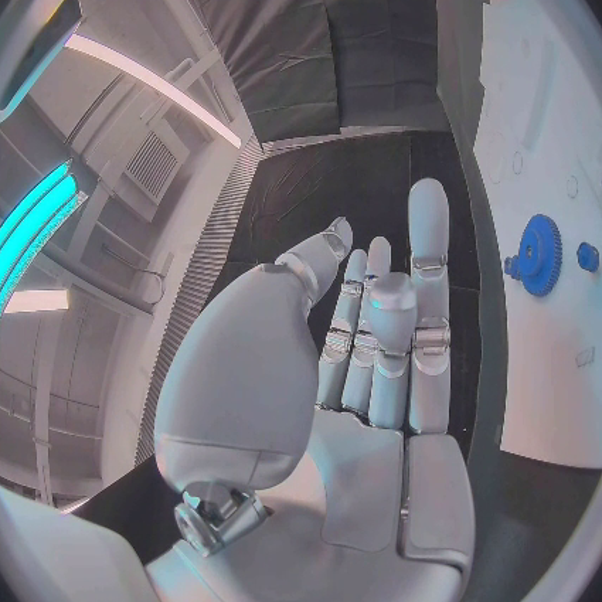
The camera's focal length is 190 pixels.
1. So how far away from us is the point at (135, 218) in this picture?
136.1 cm
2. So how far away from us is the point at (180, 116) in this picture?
154.5 cm
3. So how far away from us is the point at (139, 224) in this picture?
141.8 cm
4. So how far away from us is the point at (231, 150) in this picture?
158.9 cm
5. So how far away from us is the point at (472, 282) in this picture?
60.8 cm
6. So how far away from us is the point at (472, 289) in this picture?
60.1 cm
